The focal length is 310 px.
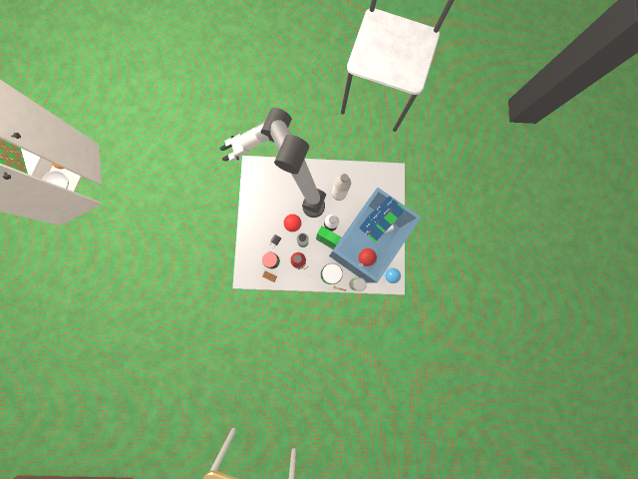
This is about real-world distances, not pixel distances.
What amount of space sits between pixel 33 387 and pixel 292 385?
5.065 feet

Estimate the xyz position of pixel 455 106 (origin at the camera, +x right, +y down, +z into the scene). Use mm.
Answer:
(959, -938, 2215)

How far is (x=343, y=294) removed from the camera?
6.600ft

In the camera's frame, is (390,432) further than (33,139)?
Yes

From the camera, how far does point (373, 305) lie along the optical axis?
200.9cm

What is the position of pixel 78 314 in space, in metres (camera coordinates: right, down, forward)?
(-1.487, 0.465, 1.940)

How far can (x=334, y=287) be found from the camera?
4.412 ft

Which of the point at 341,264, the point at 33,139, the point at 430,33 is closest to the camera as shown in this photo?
the point at 341,264

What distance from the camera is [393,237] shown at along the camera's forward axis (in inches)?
54.84

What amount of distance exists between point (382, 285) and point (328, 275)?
279 millimetres

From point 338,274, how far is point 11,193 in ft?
5.420

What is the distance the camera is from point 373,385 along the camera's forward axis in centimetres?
194.3

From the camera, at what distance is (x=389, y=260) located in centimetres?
115.9

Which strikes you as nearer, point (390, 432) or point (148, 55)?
point (390, 432)

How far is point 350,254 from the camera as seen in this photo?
4.513ft

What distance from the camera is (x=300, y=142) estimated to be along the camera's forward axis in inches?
34.17

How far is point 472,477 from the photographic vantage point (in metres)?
1.891

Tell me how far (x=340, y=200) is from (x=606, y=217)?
6.582 feet

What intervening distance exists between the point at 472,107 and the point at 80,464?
11.015 ft

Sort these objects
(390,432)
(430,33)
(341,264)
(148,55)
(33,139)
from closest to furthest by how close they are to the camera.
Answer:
(341,264)
(33,139)
(430,33)
(390,432)
(148,55)

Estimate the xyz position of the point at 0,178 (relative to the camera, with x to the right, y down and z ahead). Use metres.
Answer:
(-1.443, -0.278, 1.424)

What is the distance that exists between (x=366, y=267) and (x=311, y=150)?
1088mm
